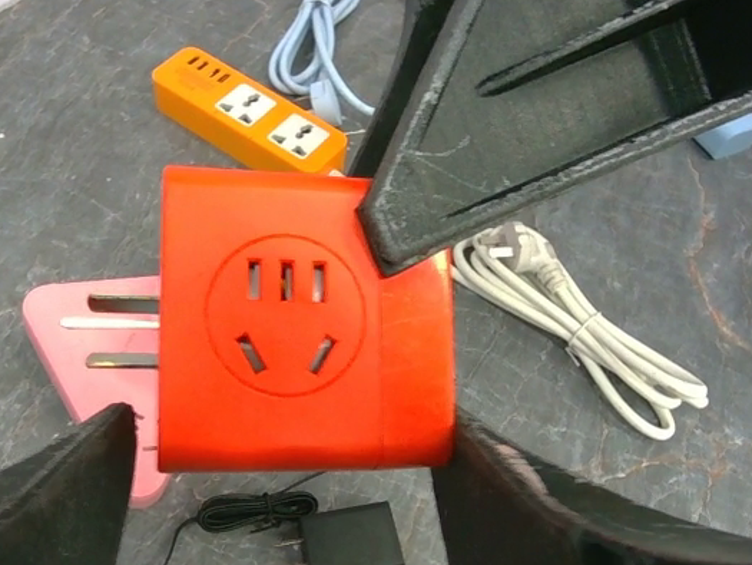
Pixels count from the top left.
* **the orange power strip at <254, 125> span across (cm):** 6
* **nearest to cam (the pink triangular power strip at <93, 387>|the orange power strip at <254, 125>):** pink triangular power strip
